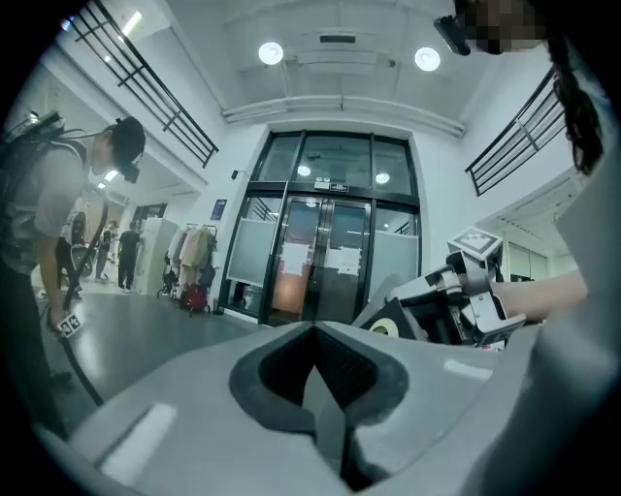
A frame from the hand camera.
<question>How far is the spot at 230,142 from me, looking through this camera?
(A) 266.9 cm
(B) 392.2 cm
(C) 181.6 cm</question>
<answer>A</answer>
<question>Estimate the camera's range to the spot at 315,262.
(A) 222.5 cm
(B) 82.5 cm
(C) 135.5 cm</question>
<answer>A</answer>
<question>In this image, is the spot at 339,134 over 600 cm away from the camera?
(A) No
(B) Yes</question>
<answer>A</answer>
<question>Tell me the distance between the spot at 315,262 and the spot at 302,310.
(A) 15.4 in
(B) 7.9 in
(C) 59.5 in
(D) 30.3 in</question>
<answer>D</answer>
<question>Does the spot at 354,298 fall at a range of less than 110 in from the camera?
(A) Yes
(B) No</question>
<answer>A</answer>
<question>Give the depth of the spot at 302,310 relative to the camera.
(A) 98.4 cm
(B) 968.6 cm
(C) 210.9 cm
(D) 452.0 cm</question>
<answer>C</answer>
